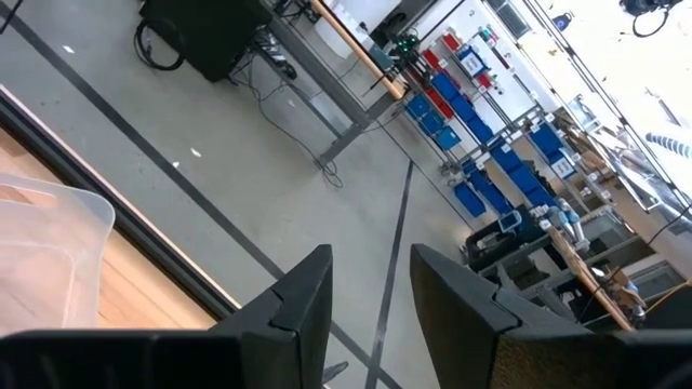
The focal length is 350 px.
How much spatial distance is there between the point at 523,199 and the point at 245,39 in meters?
3.957

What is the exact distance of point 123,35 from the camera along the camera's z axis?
6.511 ft

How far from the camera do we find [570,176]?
14.572 ft

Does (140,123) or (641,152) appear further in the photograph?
(641,152)

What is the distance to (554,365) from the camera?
4.9 centimetres

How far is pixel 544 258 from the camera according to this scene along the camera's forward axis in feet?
11.355

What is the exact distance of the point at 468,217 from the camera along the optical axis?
4962 millimetres

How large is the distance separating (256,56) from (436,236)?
8.277ft

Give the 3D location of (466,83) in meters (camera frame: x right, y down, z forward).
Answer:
(1.513, -1.381, 4.329)

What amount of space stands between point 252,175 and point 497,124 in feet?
11.589

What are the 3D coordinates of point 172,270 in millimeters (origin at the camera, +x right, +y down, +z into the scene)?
(-198, 87, 404)

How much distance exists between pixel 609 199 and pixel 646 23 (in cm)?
201.0

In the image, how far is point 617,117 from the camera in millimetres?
4057

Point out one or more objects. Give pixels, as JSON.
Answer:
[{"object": "clear tub", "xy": [44, 249]}]

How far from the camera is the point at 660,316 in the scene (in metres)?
3.539

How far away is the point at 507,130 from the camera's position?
4.404 m

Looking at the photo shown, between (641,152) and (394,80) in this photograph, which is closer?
(394,80)

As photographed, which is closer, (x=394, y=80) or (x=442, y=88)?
(x=394, y=80)
